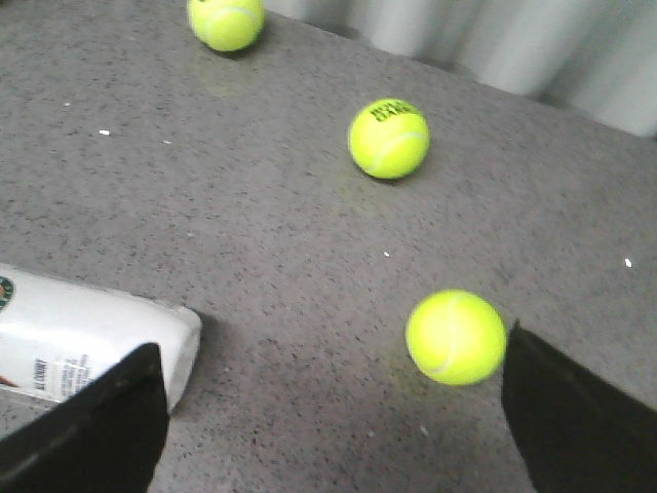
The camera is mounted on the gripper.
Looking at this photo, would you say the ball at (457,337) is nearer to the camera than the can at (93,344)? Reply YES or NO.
NO
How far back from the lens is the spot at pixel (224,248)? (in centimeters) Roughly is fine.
About 41 cm from the camera.
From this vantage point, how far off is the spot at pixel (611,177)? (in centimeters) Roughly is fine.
Roughly 51 cm from the viewpoint.
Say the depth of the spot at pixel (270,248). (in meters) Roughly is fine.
It's 0.41 m away.
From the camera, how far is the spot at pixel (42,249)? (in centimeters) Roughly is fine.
That's 39 cm.
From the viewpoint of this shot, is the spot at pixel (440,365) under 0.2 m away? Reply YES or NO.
NO
